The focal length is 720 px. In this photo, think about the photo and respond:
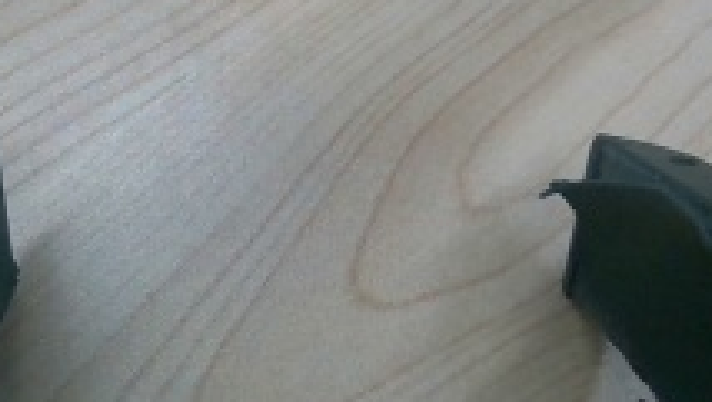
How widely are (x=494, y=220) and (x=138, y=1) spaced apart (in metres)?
0.069

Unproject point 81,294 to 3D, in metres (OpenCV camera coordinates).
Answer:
(-0.040, 0.013, 0.099)

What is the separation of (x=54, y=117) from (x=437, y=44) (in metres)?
0.065

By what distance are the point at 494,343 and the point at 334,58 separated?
2.05 inches

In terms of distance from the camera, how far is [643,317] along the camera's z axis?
0.275ft

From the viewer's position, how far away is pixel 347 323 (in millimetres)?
104

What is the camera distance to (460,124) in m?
0.120

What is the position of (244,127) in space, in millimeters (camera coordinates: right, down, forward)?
(-18, -12, 114)

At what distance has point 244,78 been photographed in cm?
11.8

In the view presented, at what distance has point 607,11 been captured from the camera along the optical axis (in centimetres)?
13.3

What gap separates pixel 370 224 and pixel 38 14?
0.067m

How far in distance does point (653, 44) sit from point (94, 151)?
9.5cm

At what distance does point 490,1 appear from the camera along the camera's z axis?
131mm

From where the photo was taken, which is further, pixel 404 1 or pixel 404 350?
pixel 404 1

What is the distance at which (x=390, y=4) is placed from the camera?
12.7 cm

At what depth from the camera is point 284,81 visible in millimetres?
118

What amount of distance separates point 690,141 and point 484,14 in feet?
0.127

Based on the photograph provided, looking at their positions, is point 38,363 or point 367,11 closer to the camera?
point 38,363

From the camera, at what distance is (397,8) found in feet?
0.418

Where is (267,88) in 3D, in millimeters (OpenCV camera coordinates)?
(-15, -18, 117)
